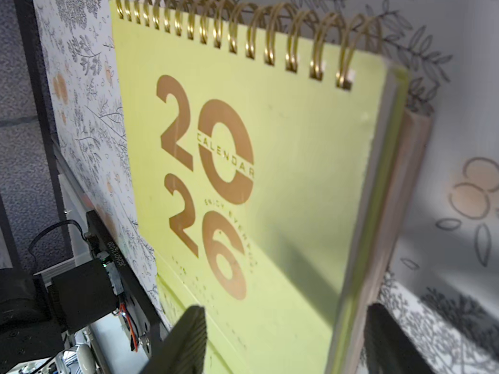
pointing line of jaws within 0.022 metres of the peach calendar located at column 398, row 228 No
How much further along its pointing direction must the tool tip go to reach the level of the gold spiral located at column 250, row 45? 0.03 metres
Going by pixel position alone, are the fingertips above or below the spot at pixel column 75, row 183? Below
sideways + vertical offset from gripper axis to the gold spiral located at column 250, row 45 Left by 0.01 metres, then up by 0.07 metres
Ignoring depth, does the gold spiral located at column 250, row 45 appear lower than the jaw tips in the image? No
